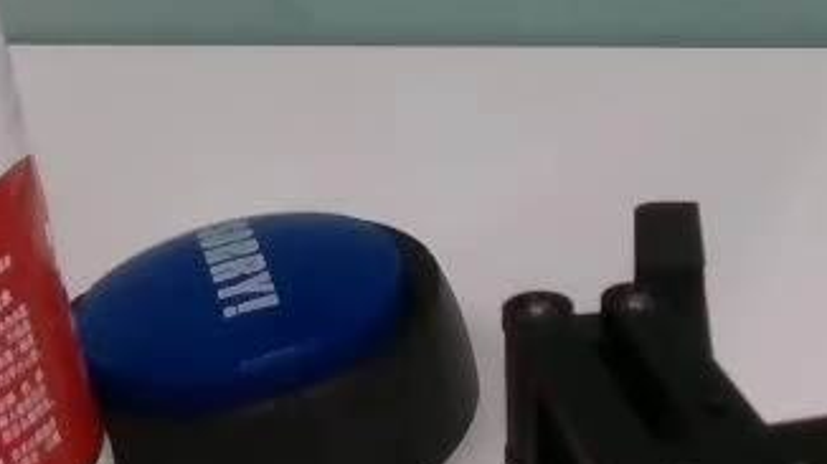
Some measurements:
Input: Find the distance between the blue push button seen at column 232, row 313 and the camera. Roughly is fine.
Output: 29 cm.
